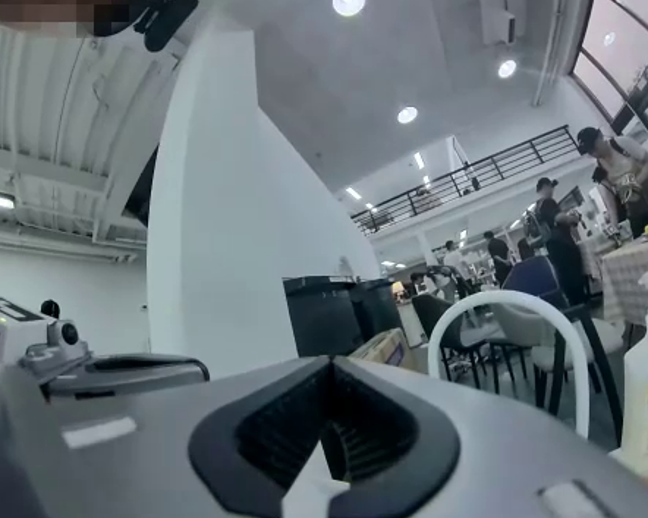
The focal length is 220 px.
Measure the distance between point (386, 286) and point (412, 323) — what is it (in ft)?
6.370

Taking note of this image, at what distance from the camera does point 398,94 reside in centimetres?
418.7

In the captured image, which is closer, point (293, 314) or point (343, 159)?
point (293, 314)

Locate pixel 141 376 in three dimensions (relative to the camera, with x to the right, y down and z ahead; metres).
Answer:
(-0.153, 0.100, 0.145)

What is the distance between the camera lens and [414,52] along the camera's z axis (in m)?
3.235

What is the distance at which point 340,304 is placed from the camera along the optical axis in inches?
42.02

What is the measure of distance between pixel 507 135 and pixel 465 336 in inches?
243.39

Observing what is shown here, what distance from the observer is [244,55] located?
2.261 ft

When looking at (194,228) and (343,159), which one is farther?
(343,159)

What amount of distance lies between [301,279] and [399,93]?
540.7 cm

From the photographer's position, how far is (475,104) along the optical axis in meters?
4.305

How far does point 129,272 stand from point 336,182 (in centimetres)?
556.3

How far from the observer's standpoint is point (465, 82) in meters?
3.797

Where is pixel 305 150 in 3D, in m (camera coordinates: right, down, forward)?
(-0.505, -2.901, 5.527)

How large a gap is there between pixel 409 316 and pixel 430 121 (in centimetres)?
498.9

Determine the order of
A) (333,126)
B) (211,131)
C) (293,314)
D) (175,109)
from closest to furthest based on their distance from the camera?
(211,131)
(175,109)
(293,314)
(333,126)

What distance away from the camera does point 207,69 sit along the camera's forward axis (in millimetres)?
481

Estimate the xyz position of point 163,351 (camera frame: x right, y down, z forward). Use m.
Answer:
(-0.294, 0.171, 0.343)

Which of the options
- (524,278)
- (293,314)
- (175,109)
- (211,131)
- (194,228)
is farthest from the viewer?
(524,278)

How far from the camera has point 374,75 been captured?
3.757 metres

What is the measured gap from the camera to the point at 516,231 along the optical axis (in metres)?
4.392

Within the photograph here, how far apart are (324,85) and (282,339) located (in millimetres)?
5161

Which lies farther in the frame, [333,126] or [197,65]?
[333,126]
